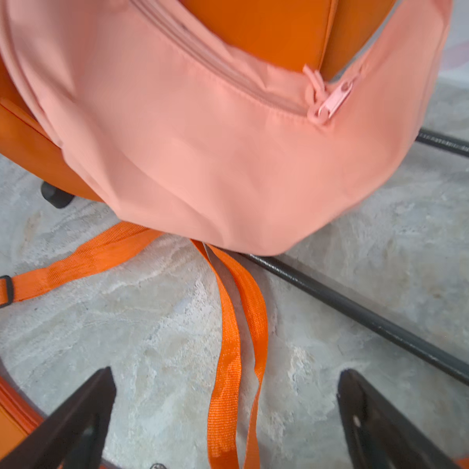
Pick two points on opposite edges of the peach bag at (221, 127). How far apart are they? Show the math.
Physical size ≈ 21.1 cm
Edge pixels: (43, 127), (419, 127)
Size in pixels = 419 - 43 = 376 px
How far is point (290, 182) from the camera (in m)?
0.196
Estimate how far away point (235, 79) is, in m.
0.189
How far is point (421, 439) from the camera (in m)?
0.066
